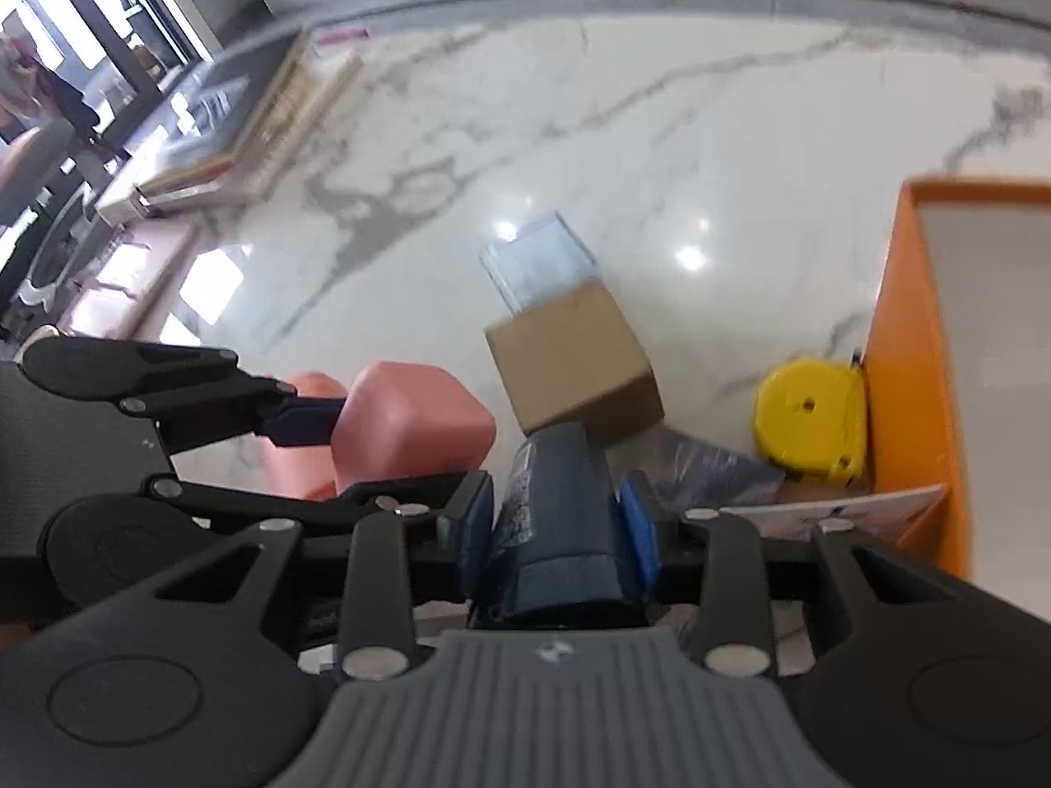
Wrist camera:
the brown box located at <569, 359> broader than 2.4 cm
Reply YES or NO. YES
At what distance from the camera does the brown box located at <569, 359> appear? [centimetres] It's 25.4 cm away.
